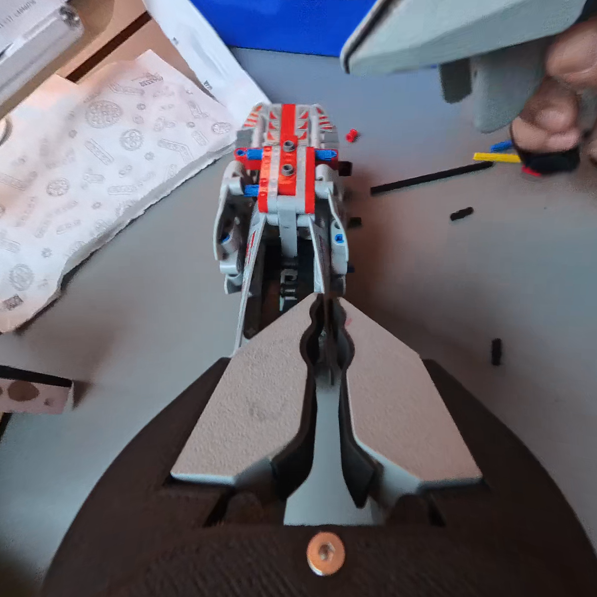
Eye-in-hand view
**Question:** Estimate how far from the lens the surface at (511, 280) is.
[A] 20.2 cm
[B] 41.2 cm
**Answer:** A

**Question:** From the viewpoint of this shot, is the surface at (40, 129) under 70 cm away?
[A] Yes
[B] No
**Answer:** A

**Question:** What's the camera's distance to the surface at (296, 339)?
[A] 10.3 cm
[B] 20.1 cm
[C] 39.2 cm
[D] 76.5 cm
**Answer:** A

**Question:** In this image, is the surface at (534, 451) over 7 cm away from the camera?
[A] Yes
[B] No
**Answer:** A

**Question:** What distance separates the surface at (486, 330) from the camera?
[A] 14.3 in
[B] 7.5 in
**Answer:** B

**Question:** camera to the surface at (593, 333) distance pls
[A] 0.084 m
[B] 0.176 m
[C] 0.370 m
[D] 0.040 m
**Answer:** B

